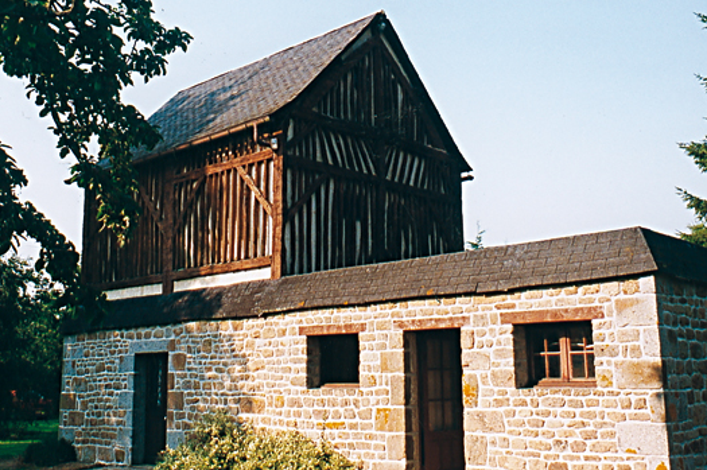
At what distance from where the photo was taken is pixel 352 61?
13.9 metres

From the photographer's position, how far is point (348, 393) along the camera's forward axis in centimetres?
984

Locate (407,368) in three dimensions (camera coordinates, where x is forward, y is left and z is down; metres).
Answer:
(9.38, -0.67, 1.67)

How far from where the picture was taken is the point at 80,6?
296 inches

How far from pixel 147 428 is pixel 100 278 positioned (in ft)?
12.2

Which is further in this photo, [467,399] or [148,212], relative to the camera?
[148,212]

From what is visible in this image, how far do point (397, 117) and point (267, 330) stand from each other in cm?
560

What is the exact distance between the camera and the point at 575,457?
7822 mm

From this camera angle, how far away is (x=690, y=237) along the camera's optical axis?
18585 mm

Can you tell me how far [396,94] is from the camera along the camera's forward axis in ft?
48.7

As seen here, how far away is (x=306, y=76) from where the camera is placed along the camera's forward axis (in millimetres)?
13232

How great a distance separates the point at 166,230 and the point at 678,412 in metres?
9.45

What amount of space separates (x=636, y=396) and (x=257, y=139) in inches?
283

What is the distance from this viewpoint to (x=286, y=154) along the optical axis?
12.3 meters

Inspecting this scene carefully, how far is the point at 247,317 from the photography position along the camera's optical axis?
11139mm

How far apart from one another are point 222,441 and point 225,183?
4614 mm

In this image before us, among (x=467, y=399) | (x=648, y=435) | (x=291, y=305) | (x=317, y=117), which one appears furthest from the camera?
(x=317, y=117)

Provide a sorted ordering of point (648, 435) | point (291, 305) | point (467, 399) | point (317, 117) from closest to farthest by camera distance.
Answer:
point (648, 435) < point (467, 399) < point (291, 305) < point (317, 117)

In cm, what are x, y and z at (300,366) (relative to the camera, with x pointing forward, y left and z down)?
(1036, 73, 183)

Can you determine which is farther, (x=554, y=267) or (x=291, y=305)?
(x=291, y=305)

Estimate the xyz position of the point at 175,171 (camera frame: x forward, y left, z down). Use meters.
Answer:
(13.93, 3.34, -1.19)

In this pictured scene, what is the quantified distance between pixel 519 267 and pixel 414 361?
192cm

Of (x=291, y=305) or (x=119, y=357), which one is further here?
(x=119, y=357)
